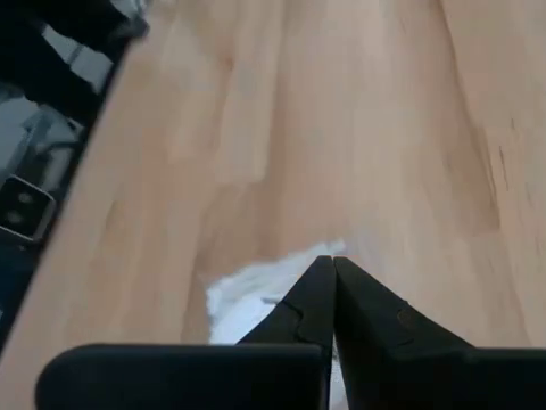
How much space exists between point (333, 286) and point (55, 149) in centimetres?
36.0

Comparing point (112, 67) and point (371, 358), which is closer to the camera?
point (371, 358)

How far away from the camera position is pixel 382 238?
203mm

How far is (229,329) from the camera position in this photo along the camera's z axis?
18.9 centimetres

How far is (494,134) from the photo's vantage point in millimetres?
207

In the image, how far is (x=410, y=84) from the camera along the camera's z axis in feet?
0.821

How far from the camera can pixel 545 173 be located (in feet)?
0.603

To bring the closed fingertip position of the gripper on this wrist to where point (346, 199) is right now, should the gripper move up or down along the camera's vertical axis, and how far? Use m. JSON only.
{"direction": "up", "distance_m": 0.022}

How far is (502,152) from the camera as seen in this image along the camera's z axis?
0.655ft

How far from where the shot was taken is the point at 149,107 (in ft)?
1.192

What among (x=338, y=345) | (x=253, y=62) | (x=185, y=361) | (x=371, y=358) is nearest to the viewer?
(x=185, y=361)

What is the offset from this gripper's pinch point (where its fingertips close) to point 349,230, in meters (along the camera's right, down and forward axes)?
(0.026, -0.004, 0.106)

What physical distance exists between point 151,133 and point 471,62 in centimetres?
26.5

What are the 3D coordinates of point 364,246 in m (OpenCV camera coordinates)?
(0.052, 0.023, 0.205)

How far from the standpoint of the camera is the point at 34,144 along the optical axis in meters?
0.346

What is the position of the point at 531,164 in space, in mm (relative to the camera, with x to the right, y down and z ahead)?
(142, -22, 189)

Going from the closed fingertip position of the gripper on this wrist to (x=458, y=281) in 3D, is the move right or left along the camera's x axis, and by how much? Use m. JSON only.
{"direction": "right", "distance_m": 0.073}

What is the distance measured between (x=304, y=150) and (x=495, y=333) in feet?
0.522

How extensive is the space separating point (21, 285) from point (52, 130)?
0.152 m

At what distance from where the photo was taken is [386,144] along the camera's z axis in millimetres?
234

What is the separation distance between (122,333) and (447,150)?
9.19 inches

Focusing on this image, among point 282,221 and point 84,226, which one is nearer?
point 282,221

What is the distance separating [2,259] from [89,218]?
6.7 cm

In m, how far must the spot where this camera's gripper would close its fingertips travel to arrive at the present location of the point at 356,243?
0.104

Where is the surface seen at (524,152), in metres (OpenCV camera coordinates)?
(0.141, -0.030, 0.194)

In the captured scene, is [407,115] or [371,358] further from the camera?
[407,115]

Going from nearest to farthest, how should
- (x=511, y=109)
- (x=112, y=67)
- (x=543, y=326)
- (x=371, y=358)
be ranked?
(x=371, y=358) < (x=543, y=326) < (x=511, y=109) < (x=112, y=67)
